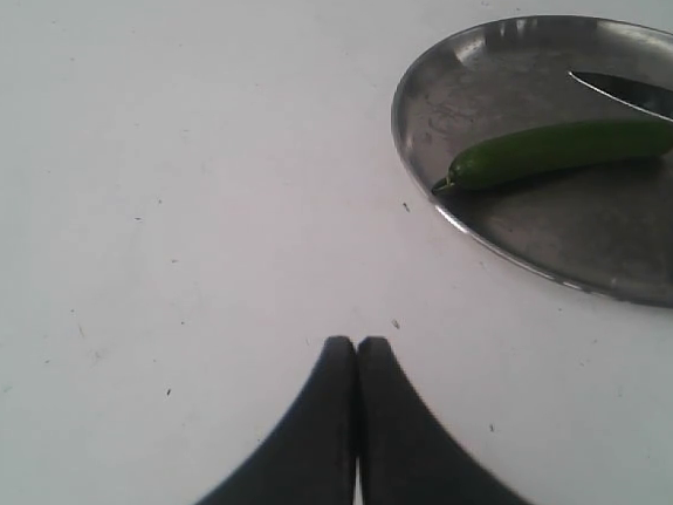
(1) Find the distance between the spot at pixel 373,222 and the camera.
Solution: 10.2 inches
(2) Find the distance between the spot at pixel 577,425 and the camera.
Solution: 7.8 inches
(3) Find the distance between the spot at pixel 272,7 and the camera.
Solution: 15.8 inches
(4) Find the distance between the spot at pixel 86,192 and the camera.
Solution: 10.3 inches
